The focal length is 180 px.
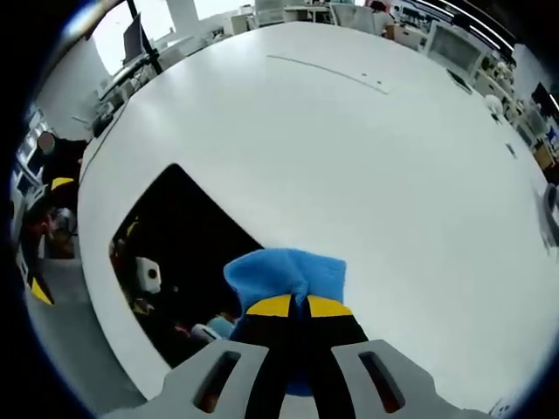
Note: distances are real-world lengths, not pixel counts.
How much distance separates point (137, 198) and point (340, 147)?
263mm

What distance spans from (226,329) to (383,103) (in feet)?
1.117

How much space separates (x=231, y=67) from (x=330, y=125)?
31.2 centimetres

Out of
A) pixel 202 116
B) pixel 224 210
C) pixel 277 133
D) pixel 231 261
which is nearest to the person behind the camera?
pixel 231 261

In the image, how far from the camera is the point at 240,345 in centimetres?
5.6

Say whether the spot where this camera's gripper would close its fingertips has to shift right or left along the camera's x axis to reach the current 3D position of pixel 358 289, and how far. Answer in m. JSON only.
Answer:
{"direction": "right", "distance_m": 0.042}

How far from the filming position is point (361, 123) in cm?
20.3

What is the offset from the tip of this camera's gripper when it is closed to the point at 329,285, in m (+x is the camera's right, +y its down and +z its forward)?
(0.015, -0.006, -0.011)

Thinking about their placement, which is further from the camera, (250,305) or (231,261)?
(231,261)

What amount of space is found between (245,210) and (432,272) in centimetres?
18.7

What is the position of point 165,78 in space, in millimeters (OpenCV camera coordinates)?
(-411, -441, 372)

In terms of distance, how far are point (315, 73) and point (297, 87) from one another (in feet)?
0.227

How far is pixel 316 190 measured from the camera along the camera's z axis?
0.169 metres

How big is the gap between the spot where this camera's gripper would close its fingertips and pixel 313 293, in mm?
14

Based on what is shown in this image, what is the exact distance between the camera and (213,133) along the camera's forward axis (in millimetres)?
211

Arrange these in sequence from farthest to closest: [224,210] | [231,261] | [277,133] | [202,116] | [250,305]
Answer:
[202,116]
[277,133]
[224,210]
[231,261]
[250,305]

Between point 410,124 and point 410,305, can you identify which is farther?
point 410,124

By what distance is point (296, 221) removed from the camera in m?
0.158

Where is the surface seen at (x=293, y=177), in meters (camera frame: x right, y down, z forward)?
(0.002, -0.034, 0.176)

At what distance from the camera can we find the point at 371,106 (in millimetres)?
219

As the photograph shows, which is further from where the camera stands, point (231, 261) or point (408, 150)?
point (408, 150)

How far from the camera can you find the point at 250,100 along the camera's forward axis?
235mm

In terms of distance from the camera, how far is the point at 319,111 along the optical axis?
21.5 cm

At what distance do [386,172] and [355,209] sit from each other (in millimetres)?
60

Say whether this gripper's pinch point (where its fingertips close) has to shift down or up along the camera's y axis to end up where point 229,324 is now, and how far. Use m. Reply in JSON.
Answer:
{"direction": "down", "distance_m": 0.033}

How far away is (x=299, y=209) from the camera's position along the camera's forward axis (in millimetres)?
163

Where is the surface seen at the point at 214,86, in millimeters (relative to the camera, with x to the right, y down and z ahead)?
(-148, -243, 272)
